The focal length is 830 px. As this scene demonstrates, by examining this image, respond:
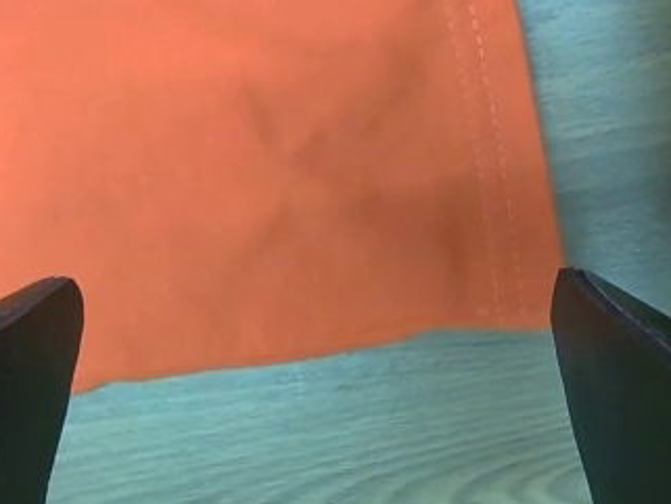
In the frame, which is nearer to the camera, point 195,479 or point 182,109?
point 182,109

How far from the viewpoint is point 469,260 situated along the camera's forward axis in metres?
0.22

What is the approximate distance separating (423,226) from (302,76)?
0.170 feet

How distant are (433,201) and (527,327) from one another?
0.04 meters

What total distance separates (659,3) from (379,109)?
0.247 feet

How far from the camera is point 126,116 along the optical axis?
231mm

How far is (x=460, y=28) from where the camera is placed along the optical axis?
0.21m

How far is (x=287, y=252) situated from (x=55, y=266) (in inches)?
2.78

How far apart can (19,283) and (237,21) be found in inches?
4.03

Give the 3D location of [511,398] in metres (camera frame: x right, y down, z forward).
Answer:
(0.048, 0.040, 0.231)

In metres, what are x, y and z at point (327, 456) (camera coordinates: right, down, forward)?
(-0.002, 0.059, 0.245)

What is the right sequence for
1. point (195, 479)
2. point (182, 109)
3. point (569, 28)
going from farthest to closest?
point (195, 479) → point (182, 109) → point (569, 28)

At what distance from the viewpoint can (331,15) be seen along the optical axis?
0.703ft

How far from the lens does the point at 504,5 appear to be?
206mm

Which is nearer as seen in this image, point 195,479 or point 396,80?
point 396,80

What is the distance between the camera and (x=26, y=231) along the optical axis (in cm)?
24.4

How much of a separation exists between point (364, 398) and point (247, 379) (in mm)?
34

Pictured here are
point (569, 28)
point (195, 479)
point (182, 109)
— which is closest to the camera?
point (569, 28)

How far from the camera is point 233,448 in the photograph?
0.818 feet

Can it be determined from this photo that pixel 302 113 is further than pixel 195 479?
No

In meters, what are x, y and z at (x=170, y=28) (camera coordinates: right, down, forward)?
(-0.045, -0.061, 0.223)

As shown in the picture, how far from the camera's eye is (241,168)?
0.23 m

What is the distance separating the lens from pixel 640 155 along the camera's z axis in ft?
0.69
